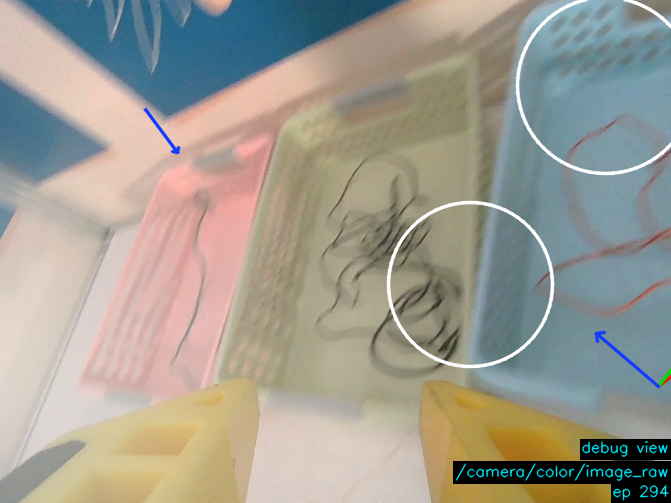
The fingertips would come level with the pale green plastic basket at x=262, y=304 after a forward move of 10.1 in.
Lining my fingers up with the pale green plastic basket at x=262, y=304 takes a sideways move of 2.8 in to the left.
